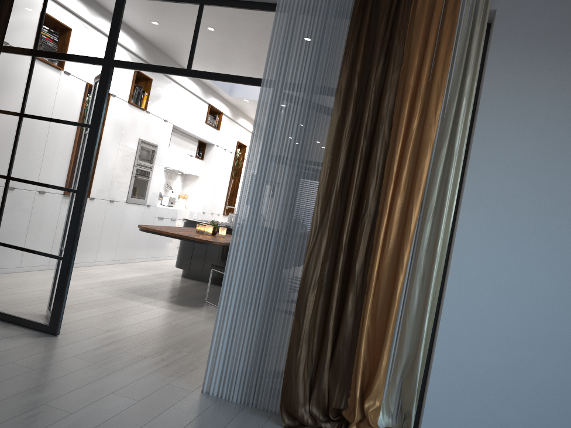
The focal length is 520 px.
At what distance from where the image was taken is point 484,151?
310 cm

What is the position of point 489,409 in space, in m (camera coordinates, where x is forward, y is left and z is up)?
(3.03, -1.18, -1.13)

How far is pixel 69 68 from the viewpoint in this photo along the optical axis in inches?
160

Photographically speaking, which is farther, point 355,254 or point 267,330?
point 267,330

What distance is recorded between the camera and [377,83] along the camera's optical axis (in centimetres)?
319

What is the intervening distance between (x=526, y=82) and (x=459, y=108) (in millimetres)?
424

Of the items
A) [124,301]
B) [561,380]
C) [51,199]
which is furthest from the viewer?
[124,301]

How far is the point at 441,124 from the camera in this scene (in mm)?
3114

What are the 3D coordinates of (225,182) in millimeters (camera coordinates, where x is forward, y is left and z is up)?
(11775, 1362, 712)

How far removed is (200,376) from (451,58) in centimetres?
269

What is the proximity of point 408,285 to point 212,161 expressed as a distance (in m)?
8.17

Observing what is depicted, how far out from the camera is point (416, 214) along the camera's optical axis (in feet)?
10.0

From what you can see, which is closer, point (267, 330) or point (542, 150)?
point (542, 150)

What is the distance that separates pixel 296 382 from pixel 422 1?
2.42m

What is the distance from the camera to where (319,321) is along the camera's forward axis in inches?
124

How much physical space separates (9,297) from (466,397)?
134 inches

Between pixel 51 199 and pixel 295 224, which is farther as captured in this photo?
pixel 51 199

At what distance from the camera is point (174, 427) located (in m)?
2.81

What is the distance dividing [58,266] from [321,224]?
7.09 feet

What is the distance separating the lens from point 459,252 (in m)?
3.11

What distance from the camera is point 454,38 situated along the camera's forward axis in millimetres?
3122

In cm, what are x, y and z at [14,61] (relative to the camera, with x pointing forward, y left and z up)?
(418, 220, 124)

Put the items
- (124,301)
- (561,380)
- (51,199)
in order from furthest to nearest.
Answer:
(124,301), (51,199), (561,380)
